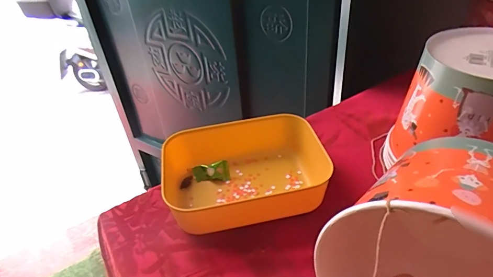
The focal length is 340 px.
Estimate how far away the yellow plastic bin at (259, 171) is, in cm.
42.0
